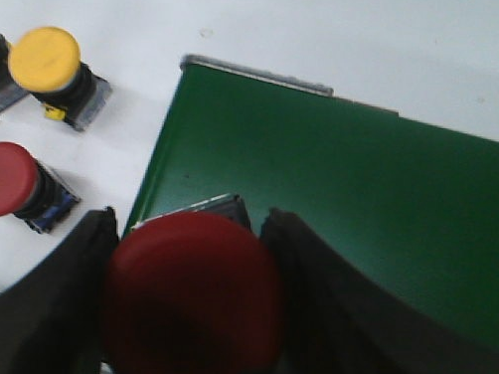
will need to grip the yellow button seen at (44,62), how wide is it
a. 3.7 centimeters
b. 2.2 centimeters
a
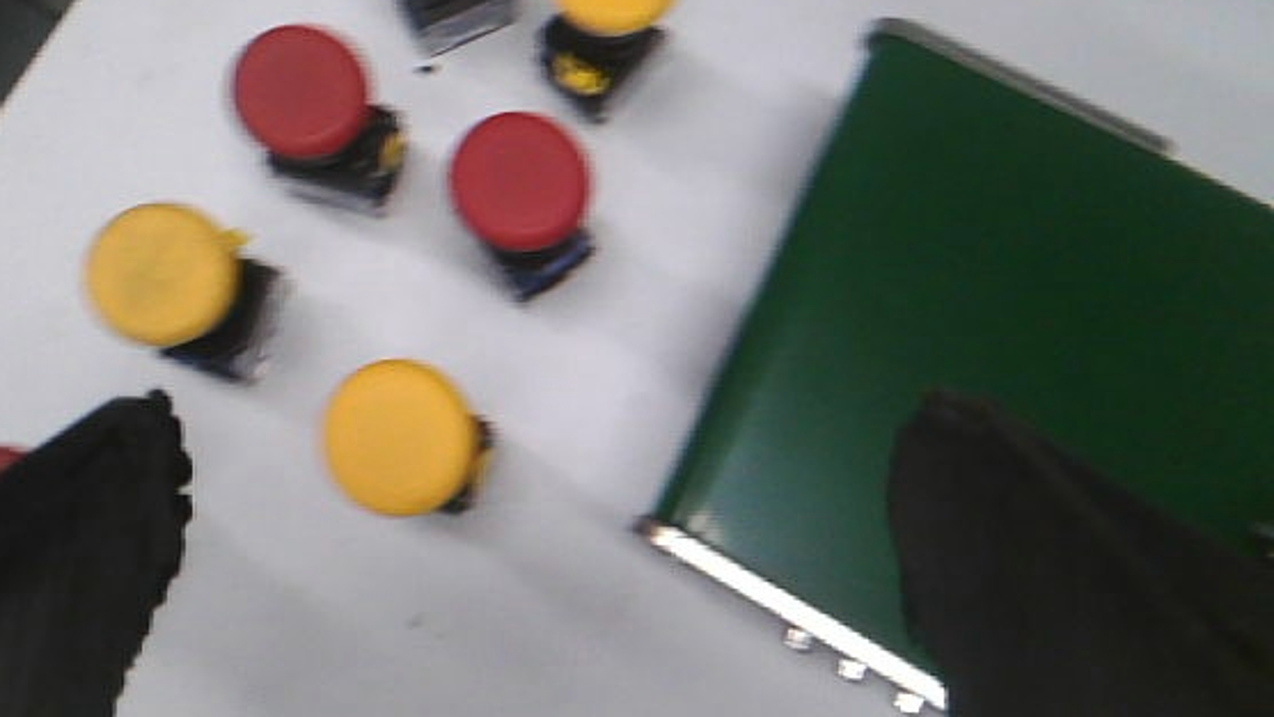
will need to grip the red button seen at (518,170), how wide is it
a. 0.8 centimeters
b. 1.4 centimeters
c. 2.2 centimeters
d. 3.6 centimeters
d
